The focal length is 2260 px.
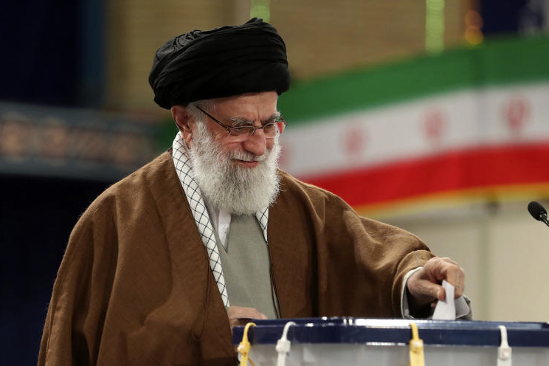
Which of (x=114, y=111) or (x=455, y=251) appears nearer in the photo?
(x=455, y=251)

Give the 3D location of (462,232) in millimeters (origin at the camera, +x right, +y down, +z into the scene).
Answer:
(1083, 283, 13049)

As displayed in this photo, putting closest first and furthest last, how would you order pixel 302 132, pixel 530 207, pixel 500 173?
pixel 530 207 < pixel 500 173 < pixel 302 132

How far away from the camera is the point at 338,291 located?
525 centimetres

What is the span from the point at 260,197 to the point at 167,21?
39.0 feet

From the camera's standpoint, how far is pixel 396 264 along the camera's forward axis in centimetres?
494

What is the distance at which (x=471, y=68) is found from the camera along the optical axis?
12083 millimetres

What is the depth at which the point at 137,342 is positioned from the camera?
15.6ft

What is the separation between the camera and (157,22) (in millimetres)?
17086

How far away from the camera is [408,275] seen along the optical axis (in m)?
4.74

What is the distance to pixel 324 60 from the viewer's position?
17548 millimetres

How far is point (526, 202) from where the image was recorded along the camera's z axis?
1177 centimetres

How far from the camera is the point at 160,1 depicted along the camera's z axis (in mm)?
17086

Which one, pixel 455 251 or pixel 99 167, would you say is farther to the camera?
pixel 99 167

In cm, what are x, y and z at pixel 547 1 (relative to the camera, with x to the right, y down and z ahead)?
(177, -117, 1463)

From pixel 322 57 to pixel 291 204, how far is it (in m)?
12.2

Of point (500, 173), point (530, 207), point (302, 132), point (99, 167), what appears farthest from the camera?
point (99, 167)

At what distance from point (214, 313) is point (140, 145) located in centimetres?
1212

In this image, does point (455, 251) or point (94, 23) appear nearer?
point (455, 251)

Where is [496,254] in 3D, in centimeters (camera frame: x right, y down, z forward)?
(125, 40, 1274)

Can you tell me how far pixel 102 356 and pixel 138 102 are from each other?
12.8 metres

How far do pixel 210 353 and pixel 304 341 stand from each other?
0.96m

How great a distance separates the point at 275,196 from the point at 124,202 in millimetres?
416
